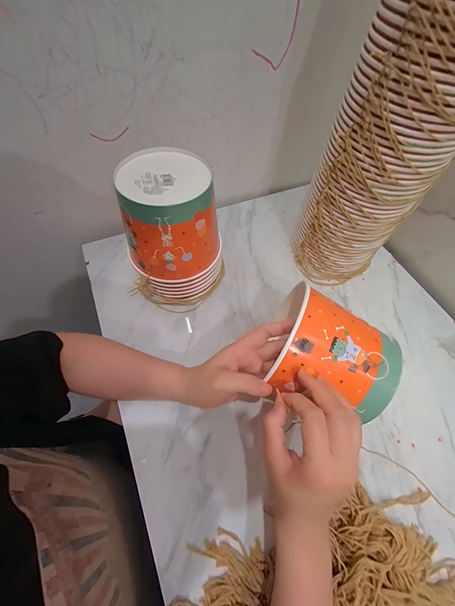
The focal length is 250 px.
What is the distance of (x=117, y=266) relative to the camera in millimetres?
505

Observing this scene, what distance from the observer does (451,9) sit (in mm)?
209

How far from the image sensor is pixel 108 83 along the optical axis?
0.35 metres

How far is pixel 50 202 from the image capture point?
1.511ft

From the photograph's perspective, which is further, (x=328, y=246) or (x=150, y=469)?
(x=328, y=246)

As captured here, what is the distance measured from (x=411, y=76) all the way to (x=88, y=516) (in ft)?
1.80

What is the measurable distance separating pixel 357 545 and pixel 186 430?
237 millimetres

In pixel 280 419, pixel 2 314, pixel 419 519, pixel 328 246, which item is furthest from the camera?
pixel 2 314

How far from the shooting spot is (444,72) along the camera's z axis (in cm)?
23.6

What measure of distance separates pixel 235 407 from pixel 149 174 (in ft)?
1.18

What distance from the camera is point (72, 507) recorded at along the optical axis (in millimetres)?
251

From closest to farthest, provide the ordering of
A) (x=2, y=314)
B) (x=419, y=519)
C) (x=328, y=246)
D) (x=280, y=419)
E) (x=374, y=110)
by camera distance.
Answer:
1. (x=280, y=419)
2. (x=374, y=110)
3. (x=419, y=519)
4. (x=328, y=246)
5. (x=2, y=314)

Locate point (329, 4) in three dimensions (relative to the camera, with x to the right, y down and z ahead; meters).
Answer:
(0.151, -0.443, 0.372)

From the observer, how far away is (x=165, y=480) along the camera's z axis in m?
0.34

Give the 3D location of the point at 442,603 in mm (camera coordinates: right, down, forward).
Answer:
(241, 337, 281)

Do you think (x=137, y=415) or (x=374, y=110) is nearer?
(x=374, y=110)

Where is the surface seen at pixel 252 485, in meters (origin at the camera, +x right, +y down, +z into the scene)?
(0.033, 0.243, 0.334)

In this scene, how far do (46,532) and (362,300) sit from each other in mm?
536

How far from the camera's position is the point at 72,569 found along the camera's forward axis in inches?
8.50

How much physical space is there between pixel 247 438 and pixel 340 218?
0.36 metres

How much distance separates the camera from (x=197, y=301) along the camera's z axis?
46.8cm

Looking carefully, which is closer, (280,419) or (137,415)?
(280,419)

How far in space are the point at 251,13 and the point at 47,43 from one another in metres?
0.28
